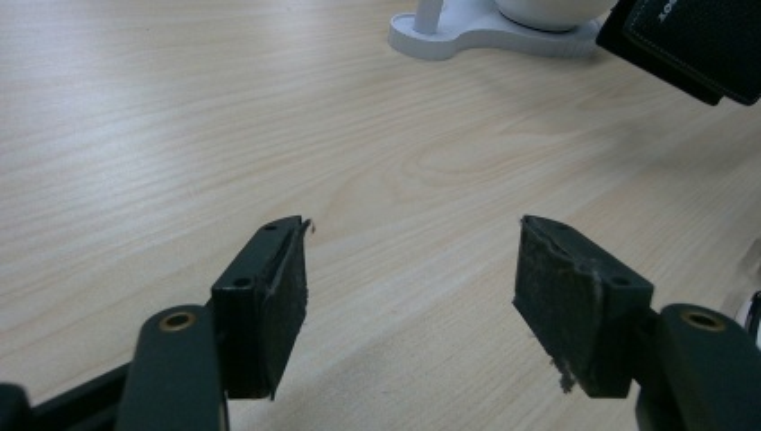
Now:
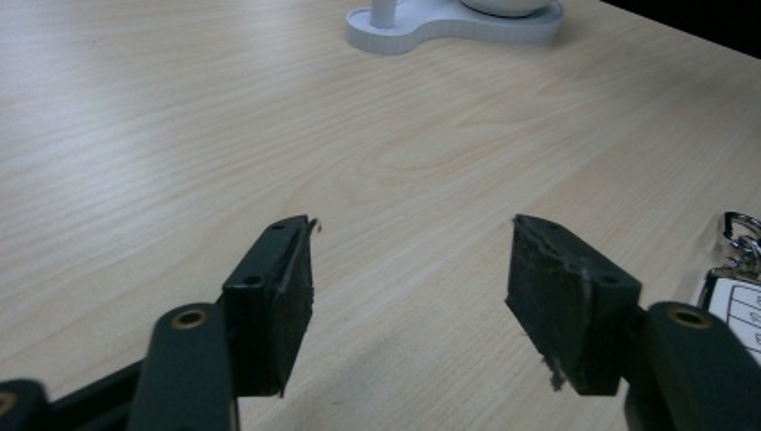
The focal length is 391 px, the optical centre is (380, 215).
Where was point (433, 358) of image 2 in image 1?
[478, 357]
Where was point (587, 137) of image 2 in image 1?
[627, 153]
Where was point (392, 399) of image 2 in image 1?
[439, 393]
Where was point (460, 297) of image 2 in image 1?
[504, 299]
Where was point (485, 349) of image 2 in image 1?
[530, 352]
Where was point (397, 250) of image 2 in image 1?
[442, 249]
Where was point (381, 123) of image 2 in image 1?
[424, 125]
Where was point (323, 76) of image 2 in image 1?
[367, 76]
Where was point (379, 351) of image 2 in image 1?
[426, 345]
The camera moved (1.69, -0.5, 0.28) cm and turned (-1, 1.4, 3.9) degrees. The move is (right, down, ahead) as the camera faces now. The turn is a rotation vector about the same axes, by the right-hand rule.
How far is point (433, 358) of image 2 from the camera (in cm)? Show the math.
Same point in image 1: (478, 357)
Lens distortion: small
With the camera's turn undone = (478, 357) rotated by (1, -1.4, -3.9) degrees = (476, 342)
Shift in x = 476 - 433 = 43 px
Pixels from centre = 476 - 380 = 96 px
Depth = (focal length · move right - pixels from centre · move ahead) / shift = (391 · 1.69 - 96 · 0.28) / 43 = (660.79 - 26.88) / 43 = 633.91 / 43 = 14.7 cm
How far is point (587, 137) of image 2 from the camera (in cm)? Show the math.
Same point in image 1: (627, 153)
Lens distortion: small
With the camera's turn undone = (627, 153) rotated by (1, -1.4, -3.9) degrees = (610, 131)
Shift in x = 610 - 587 = 23 px
Pixels from centre = 610 - 380 = 230 px
Depth = (focal length · move right - pixels from centre · move ahead) / shift = (391 · 1.69 - 230 · 0.28) / 23 = (660.79 - 64.4) / 23 = 596.39 / 23 = 25.9 cm
